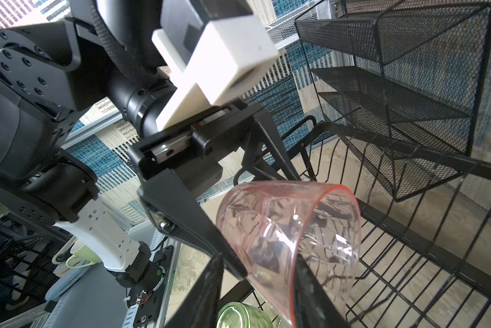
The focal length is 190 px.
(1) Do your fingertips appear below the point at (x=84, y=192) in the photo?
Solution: yes
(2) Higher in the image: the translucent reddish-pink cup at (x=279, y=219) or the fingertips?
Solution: the translucent reddish-pink cup at (x=279, y=219)
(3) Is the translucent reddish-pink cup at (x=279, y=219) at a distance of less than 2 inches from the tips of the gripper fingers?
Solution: yes
